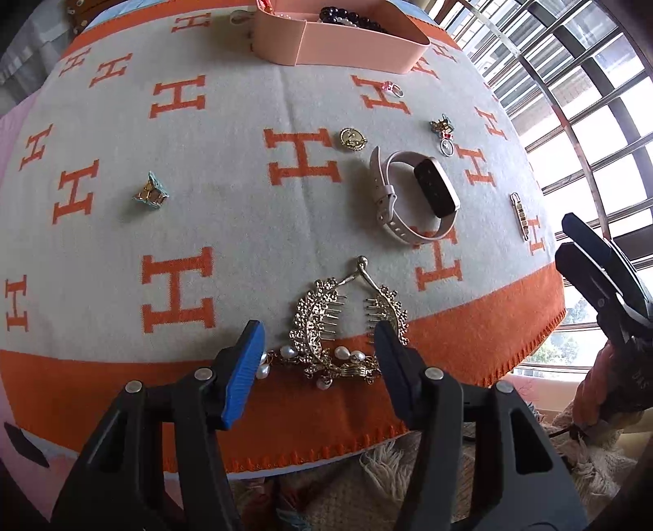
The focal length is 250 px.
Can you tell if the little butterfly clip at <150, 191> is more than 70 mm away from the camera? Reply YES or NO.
YES

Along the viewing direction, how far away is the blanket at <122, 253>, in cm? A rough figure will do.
I'd say 12 cm.

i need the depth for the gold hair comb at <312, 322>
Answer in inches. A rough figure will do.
I'd say 5 in.

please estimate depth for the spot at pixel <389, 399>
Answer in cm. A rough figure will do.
Approximately 14 cm.

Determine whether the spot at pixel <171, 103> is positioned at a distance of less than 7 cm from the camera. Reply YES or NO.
NO

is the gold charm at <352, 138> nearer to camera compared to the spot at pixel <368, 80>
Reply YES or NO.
YES

